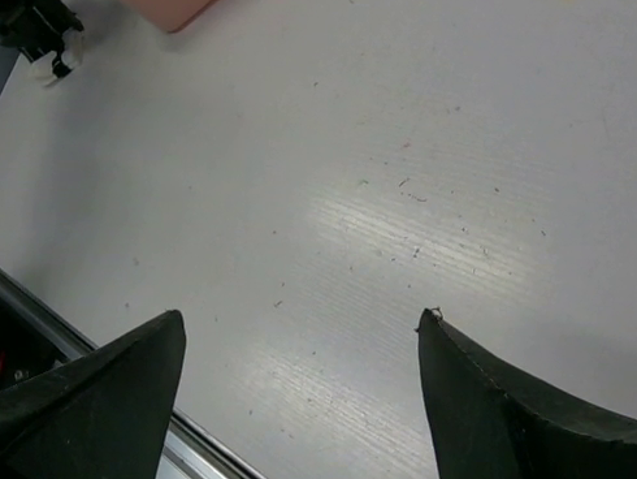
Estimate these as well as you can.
### What's the distance from my viewpoint to the spot at column 13, row 392? Roughly is fine.
approx. 87 mm

### If I'm looking through this camera, how far away is the spot at column 130, row 311? Roughly is fine.
approx. 449 mm

### I need to know which is nearer the camera, the spot at column 459, row 323 or the spot at column 628, row 316.
the spot at column 628, row 316

### How long would a straight line from the spot at column 502, row 419 to the spot at column 241, row 283 be? Roughly is fine.
approx. 332 mm

### what's the real distance the spot at column 130, row 311 to the spot at column 125, row 175
Roughly is fine.
approx. 142 mm

